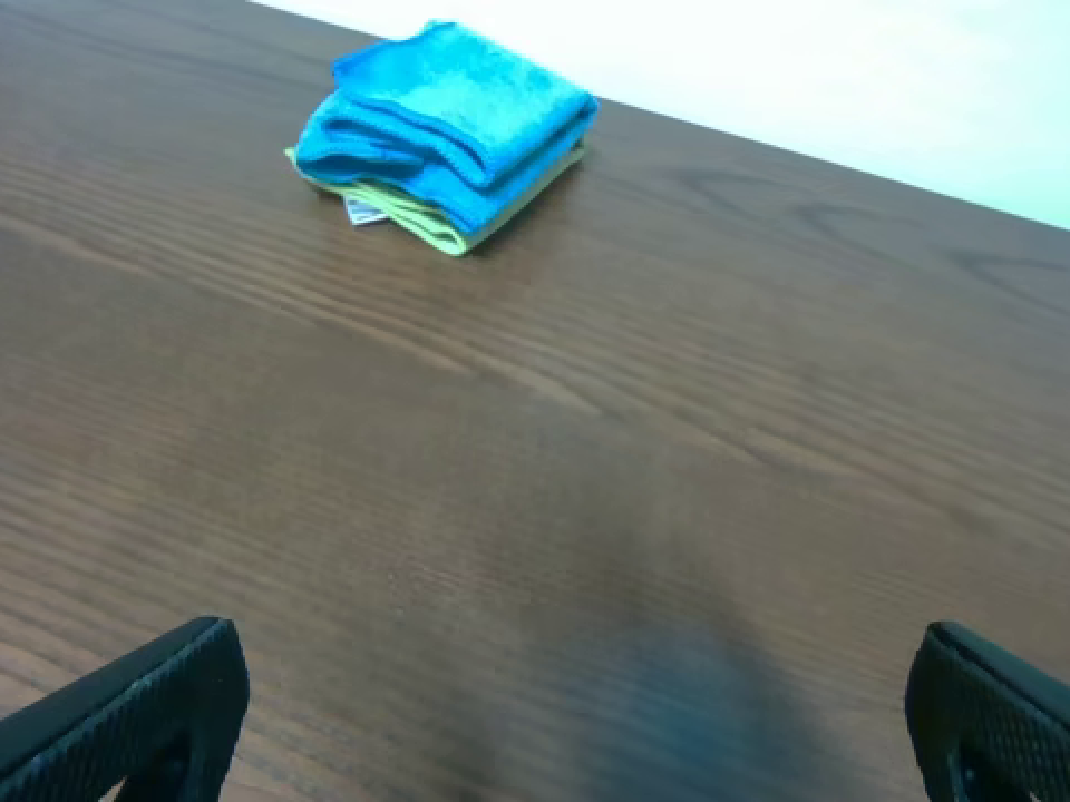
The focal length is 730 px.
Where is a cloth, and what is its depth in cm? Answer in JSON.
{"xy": [449, 121], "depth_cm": 35.1}
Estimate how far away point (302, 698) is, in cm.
21.5
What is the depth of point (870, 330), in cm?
40.9
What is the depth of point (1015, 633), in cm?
27.8
